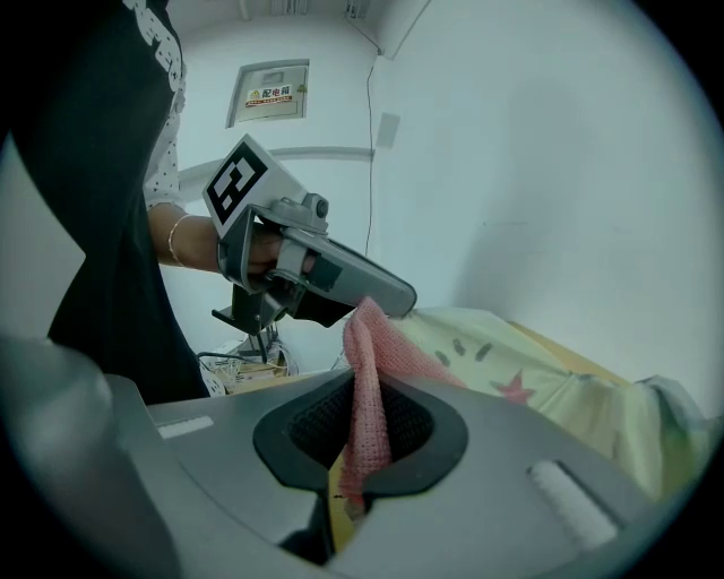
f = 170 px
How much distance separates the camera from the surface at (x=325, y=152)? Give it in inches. Maybe 31.1 inches.
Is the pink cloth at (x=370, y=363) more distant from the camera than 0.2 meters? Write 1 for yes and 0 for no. 0
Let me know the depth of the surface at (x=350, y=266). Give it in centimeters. I'd say 10.8 centimeters.
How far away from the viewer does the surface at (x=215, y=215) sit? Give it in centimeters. Looks like 9.7 centimeters.
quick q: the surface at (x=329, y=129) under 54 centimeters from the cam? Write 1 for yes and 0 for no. 0
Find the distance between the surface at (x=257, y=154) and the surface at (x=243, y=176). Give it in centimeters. My estimate is 1.8 centimeters.
